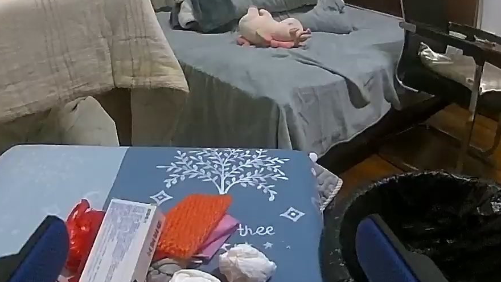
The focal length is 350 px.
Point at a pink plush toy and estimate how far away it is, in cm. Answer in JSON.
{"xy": [260, 28], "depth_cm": 141.0}
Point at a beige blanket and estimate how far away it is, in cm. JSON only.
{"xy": [16, 54], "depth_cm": 66.9}
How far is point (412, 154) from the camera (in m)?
1.469
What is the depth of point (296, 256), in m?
0.389
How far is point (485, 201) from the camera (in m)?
0.408
